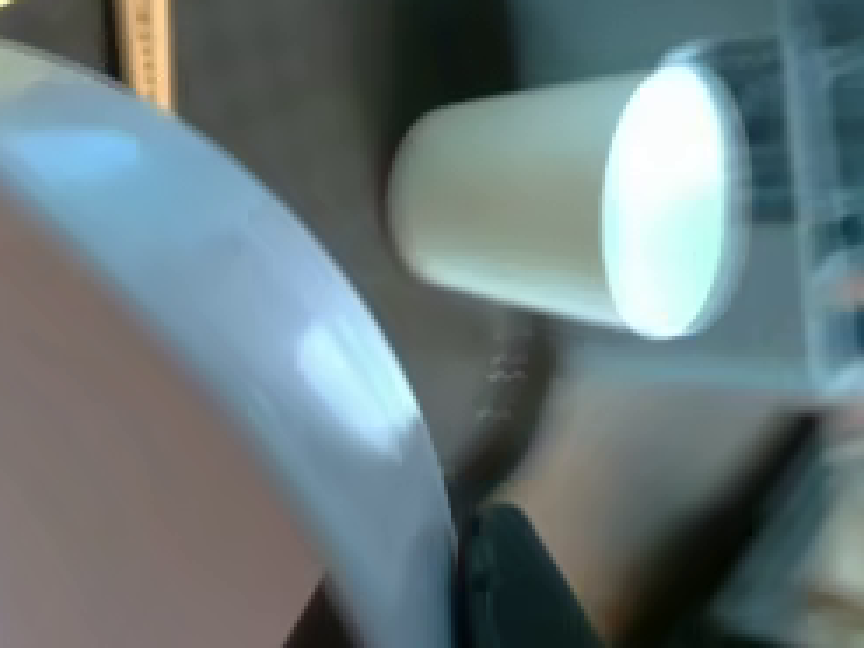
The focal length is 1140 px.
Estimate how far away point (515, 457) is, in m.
0.41
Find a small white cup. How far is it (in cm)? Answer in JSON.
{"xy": [568, 197], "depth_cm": 30.1}
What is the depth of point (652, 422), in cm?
48.7
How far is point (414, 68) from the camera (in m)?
0.37
